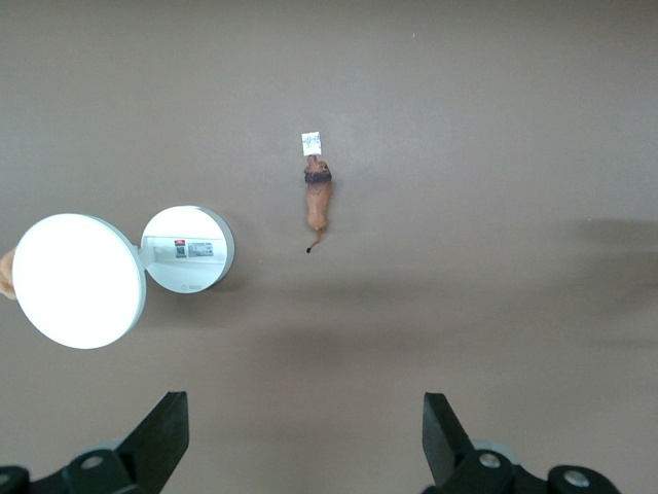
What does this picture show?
A plain greyish-brown surface holds a small brown animal-like figure with a white tag and a white object made of two round parts, with two black gripper fingers at the bottom edge.

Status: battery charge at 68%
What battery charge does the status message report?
68%

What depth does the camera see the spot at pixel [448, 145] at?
Close to 53.6 centimeters.

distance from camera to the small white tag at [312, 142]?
About 54.1 centimeters from the camera.

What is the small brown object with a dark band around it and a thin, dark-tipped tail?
It looks like a small toy animal.

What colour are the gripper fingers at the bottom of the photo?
Black

